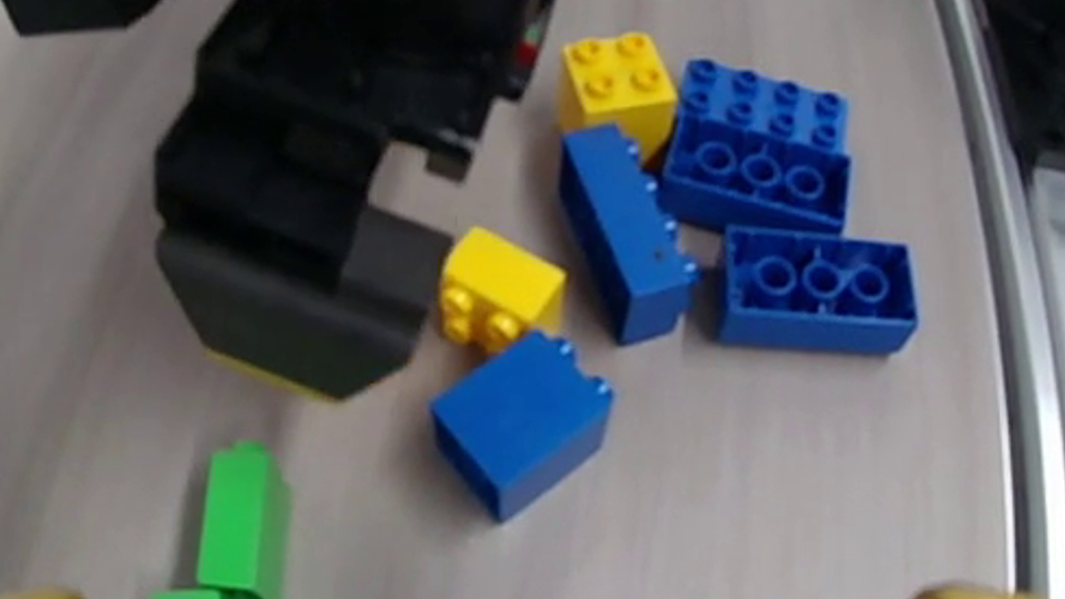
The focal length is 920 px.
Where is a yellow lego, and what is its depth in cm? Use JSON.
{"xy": [502, 295], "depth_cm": 25.9}
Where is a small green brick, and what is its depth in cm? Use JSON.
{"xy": [247, 510], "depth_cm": 22.3}
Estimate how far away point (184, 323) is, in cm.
29.0
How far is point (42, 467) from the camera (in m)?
0.259
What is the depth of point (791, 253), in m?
0.283
